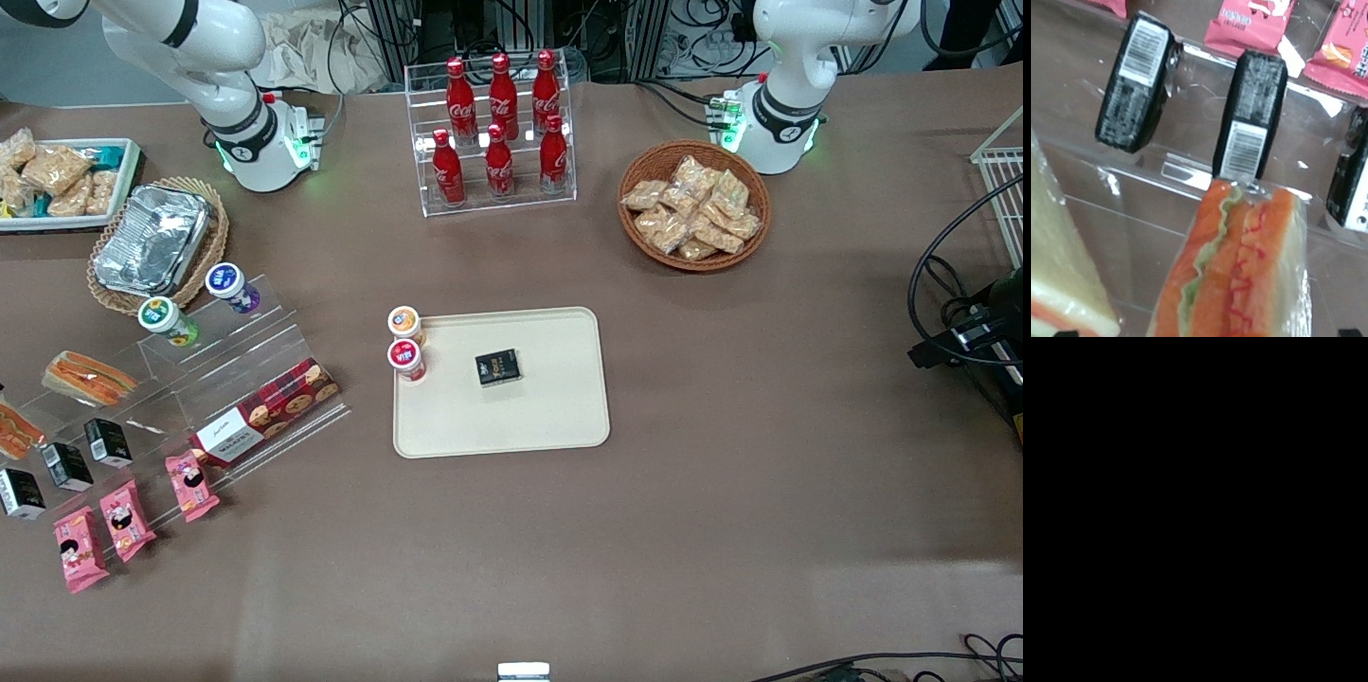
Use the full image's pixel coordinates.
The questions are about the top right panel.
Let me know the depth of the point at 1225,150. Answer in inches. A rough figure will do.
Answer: About 10 in from the camera.
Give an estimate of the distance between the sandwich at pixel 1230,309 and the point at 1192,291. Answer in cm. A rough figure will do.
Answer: Straight line: 2 cm.
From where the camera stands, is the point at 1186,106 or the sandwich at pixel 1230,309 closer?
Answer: The sandwich at pixel 1230,309, by the look of it.
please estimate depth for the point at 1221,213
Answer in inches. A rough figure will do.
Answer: Roughly 8 in.
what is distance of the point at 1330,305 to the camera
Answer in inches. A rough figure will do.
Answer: The camera is 15 in from the point at 1330,305.
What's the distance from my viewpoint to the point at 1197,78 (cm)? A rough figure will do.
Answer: The point at 1197,78 sits about 37 cm away.
